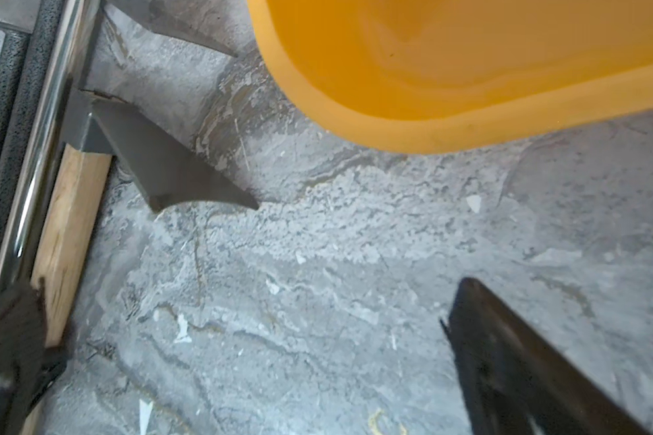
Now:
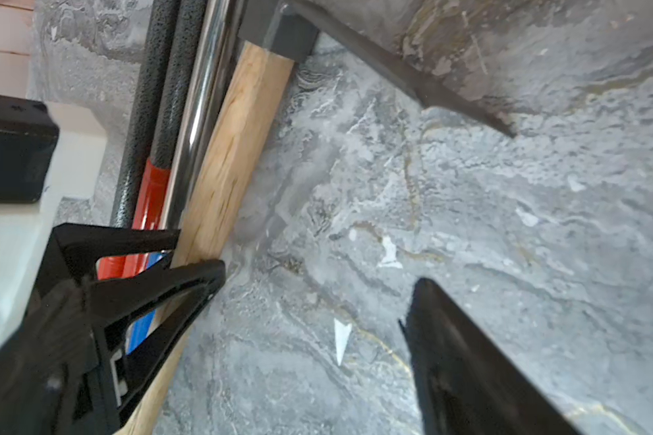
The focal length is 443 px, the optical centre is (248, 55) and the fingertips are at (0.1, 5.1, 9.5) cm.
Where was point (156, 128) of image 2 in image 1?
out of view
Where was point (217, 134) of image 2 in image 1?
[46, 228]
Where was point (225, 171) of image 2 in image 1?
[54, 263]
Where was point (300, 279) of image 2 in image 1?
[113, 365]
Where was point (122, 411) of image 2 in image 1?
out of view
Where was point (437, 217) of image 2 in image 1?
[216, 293]
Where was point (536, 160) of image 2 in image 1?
[278, 239]
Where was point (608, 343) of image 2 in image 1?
[319, 384]
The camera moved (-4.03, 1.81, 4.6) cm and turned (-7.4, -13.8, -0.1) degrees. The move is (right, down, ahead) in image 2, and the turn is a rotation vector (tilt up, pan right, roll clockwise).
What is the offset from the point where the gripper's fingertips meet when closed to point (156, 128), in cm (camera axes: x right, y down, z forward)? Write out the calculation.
Same point in image 1: out of view, so can't triangulate
Depth ~ 30.6 cm
Right of the camera ~ -6.3 cm
Down from the camera ~ 4.7 cm
Offset = (right, down, depth) - fingertips = (-6.3, 4.7, 30.6) - (0.1, 5.1, 9.5) = (-6.4, -0.4, 21.1) cm
Is that point where the fingertips would close? no
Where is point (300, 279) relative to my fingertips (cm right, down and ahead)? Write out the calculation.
Same point in image 1: (113, 365)
Lens distortion: small
Corrected for the turn = (113, 365) rotated by (7.4, 13.8, 0.1) degrees = (229, 276)
Shift in x = 229 - 300 = -71 px
Pixels from centre = 229 - 248 = -19 px
Depth = (focal length * move right - pixels from centre * move ahead) / shift = (443 * (-4.03) - (-19) * 4.6) / (-71) = (-1785.29 - (-87.4)) / (-71) = -1697.89 / (-71) = 23.9 cm
Right of the camera ~ 2.8 cm
Down from the camera ~ 11.3 cm
Offset = (right, down, depth) - fingertips = (2.8, 11.3, 23.9) - (0.1, 5.1, 9.5) = (2.7, 6.2, 14.4) cm
Is that point where the fingertips would close? no
